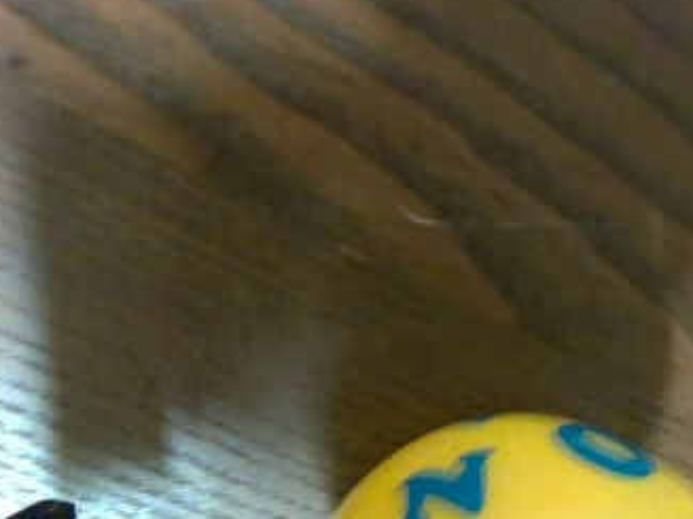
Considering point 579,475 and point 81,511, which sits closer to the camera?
point 579,475

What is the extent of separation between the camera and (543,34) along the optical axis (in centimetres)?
11.5

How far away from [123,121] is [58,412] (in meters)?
0.050

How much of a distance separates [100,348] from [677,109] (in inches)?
4.26

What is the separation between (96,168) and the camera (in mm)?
114

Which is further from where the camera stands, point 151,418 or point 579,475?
point 151,418

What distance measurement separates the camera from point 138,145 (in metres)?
0.114

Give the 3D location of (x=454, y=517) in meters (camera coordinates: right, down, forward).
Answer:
(0.014, 0.033, 0.085)

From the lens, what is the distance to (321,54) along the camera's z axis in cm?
11.3

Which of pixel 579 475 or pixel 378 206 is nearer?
pixel 579 475

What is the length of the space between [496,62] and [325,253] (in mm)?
43

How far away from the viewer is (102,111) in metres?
0.112

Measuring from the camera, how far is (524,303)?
12.3 centimetres

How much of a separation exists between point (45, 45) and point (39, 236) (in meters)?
0.030

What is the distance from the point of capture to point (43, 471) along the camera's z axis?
122 millimetres

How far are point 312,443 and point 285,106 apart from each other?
0.195 ft

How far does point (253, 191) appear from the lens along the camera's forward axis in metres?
0.116

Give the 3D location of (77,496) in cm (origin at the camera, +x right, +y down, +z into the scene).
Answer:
(-4.7, 4.2, 12.3)

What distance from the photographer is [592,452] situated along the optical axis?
0.092 m

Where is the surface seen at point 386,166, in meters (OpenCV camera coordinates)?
(0.007, -0.016, 0.117)

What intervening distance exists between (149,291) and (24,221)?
2.2cm
